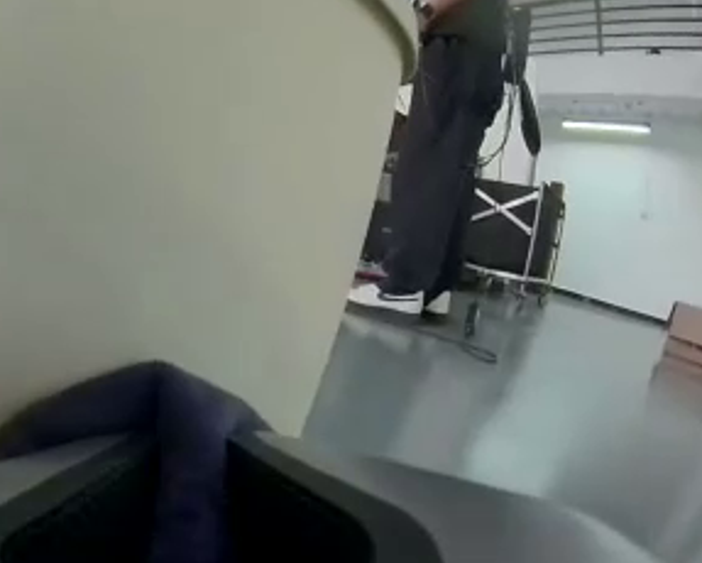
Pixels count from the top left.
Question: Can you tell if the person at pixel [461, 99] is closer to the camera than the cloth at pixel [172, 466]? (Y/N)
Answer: N

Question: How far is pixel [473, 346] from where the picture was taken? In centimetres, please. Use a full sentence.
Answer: Relative to the camera, pixel [473, 346] sits at a depth of 124.3 centimetres.

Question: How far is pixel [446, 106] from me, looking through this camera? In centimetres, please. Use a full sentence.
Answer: The range from the camera to pixel [446, 106] is 117.6 centimetres.

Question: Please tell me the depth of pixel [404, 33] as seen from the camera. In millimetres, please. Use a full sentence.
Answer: The camera is separated from pixel [404, 33] by 167 millimetres.

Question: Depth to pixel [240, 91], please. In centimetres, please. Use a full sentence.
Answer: From the viewpoint of this photo, pixel [240, 91] is 10.9 centimetres away.

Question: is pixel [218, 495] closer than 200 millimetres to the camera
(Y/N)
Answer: Y

